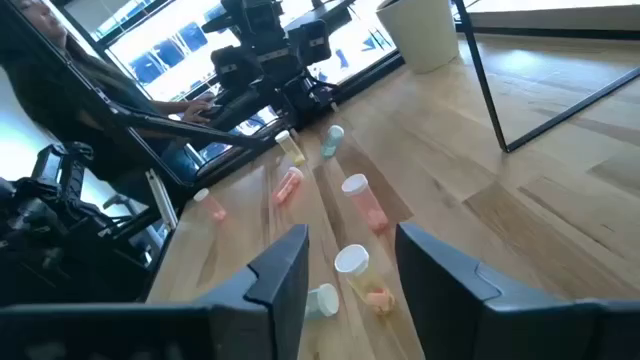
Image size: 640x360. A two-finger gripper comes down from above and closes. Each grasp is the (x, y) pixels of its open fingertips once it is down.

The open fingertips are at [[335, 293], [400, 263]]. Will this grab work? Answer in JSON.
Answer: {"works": true}

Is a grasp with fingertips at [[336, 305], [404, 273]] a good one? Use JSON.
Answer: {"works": true}

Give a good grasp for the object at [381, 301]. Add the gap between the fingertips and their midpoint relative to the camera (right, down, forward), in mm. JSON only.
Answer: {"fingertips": [[343, 299], [390, 263]], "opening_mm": 48, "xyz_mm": [33, 82, 264]}

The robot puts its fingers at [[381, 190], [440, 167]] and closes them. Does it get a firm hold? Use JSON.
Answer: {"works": false, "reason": "finger_hits_object"}

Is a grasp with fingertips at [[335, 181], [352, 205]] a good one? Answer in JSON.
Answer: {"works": false, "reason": "finger_hits_object"}

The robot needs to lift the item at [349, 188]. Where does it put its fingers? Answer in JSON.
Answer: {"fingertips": [[347, 215], [385, 192]]}

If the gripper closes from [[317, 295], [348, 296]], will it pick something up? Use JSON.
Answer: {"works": true}

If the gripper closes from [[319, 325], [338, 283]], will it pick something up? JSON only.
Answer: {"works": true}

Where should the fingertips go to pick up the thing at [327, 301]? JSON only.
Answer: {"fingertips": [[298, 338], [353, 273]]}

